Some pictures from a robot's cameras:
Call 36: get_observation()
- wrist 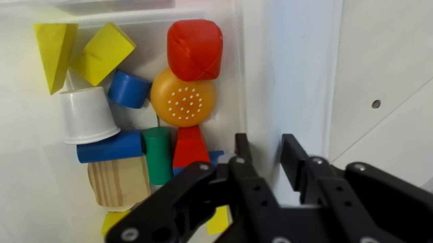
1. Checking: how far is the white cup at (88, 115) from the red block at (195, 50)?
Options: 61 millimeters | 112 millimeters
112 millimeters
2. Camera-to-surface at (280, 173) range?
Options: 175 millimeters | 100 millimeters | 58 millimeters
175 millimeters
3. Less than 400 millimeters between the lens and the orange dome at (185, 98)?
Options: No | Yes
Yes
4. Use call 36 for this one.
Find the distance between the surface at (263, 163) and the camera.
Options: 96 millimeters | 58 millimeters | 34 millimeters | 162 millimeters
162 millimeters
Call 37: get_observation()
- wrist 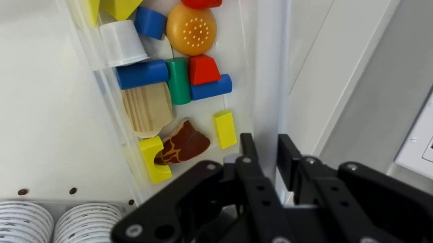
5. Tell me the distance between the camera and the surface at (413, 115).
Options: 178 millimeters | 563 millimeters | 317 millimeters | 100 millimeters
317 millimeters
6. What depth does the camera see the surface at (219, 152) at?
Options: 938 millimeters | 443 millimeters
443 millimeters
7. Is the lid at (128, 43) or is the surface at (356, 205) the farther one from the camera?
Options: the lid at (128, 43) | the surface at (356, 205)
the lid at (128, 43)
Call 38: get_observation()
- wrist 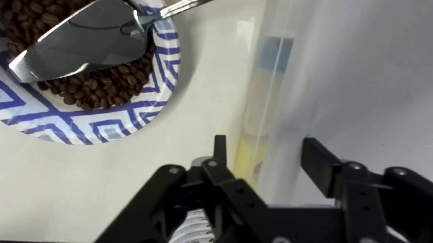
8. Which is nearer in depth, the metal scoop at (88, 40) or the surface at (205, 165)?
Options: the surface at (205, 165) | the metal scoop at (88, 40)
the surface at (205, 165)
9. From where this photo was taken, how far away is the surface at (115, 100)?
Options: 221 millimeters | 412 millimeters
221 millimeters
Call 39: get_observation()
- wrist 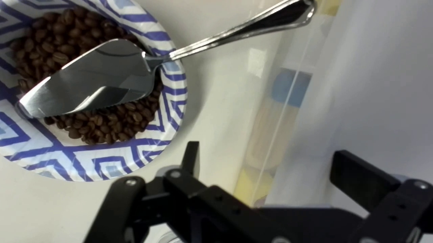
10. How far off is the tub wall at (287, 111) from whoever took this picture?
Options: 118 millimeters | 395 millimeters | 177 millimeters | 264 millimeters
264 millimeters
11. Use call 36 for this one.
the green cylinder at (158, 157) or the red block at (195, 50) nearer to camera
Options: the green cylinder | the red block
the red block
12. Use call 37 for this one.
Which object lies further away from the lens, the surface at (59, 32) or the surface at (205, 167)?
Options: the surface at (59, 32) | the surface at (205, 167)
the surface at (59, 32)
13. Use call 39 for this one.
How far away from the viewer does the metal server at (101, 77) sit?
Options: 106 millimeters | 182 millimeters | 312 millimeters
182 millimeters
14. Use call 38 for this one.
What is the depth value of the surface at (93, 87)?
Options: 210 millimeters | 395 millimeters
210 millimeters
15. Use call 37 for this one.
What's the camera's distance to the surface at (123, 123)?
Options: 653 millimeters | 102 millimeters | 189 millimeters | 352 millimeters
352 millimeters
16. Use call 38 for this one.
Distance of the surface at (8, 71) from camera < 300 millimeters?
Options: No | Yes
Yes
